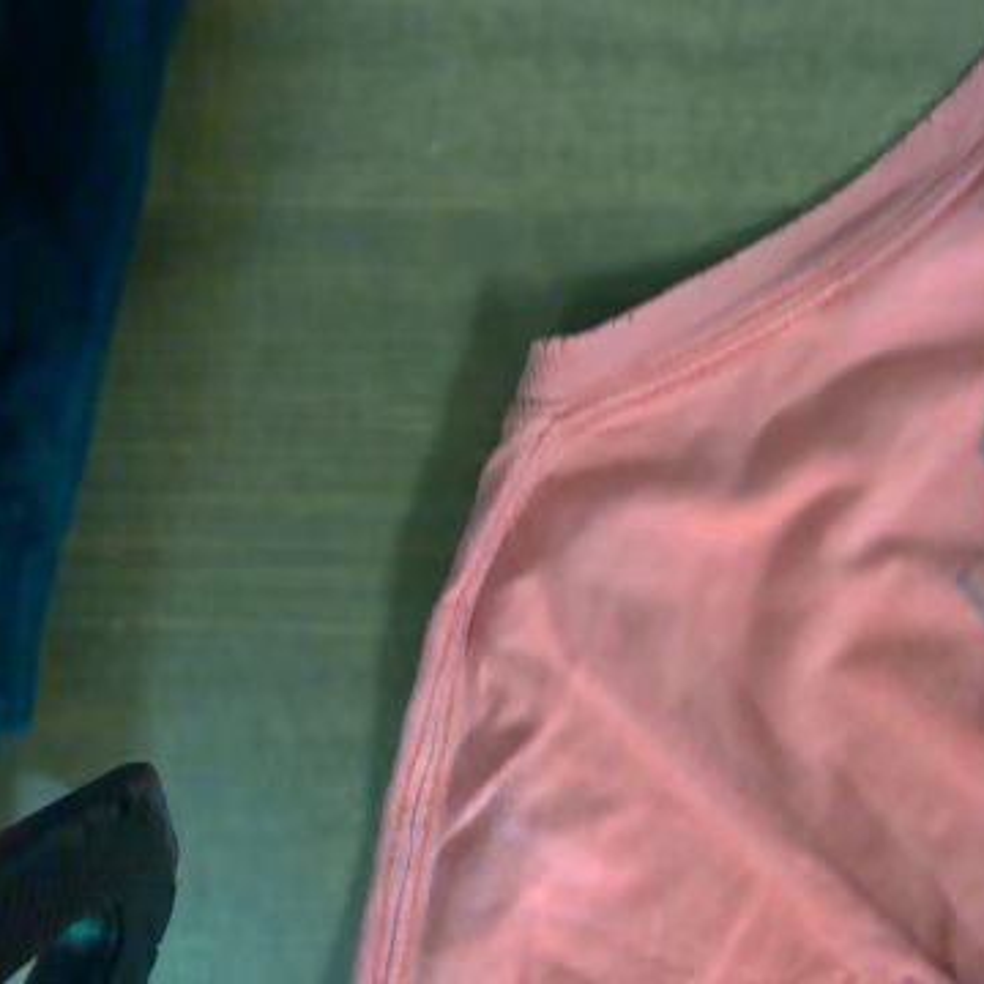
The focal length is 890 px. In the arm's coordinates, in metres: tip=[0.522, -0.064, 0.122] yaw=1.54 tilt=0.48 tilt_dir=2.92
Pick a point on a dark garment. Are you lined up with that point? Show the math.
Dark garment: pixel (34, 69)
Spot straight below the gripper: (555, 638)
Gap right in the picture: about -0.104 m
Gap up in the picture: about 0.117 m
Picture right, in the arm's axes = (cos(yaw), sin(yaw)) = (cos(1.54), sin(1.54)) = (0.031, 1.000)
Picture up, in the arm's axes = (-sin(yaw), cos(yaw)) = (-1.000, 0.031)
Move = gap right * picture right + gap up * picture up = -0.104 * (0.031, 1.000) + 0.117 * (-1.000, 0.031) = (-0.120, -0.100) m
New position = tip + move = (0.522, -0.064) + (-0.120, -0.100) = (0.402, -0.164) m
Length of the move = sqrt((-0.120)^2 + (-0.100)^2) = 0.156 m
Lined up (within 0.02 m)? 0.156 >= 0.02, so no
